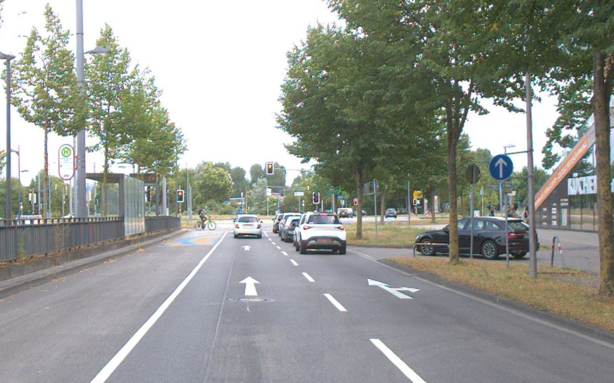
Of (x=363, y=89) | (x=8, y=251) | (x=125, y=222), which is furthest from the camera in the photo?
(x=125, y=222)

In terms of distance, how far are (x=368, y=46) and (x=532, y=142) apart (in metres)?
6.35

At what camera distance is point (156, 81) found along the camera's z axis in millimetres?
42950

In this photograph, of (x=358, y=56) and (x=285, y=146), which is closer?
(x=358, y=56)

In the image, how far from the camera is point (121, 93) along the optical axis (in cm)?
3375

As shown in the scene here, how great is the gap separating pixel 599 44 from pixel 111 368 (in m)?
8.73

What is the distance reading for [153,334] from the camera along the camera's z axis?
10.2 m

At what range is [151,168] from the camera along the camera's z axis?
5266 cm

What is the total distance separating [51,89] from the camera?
2417cm

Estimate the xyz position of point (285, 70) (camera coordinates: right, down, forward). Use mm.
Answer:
(-1168, -6244, 44096)

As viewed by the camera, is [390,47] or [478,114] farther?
[478,114]

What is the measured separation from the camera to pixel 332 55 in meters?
23.9

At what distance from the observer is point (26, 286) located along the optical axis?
625 inches

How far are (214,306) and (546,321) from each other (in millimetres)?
5292

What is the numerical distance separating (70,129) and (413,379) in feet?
59.5

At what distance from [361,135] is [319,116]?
8.60 feet

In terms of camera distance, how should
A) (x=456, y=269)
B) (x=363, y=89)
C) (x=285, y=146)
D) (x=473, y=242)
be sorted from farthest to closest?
(x=285, y=146) → (x=473, y=242) → (x=363, y=89) → (x=456, y=269)

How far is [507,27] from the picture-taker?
57.2 ft

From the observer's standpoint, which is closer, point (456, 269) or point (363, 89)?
point (456, 269)

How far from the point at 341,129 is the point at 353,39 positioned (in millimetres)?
19870

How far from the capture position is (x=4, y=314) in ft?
39.9

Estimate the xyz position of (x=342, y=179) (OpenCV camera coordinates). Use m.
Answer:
(2.25, -0.73, 51.84)

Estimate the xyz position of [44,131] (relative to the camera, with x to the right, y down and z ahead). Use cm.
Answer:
(-766, -168, 2337)
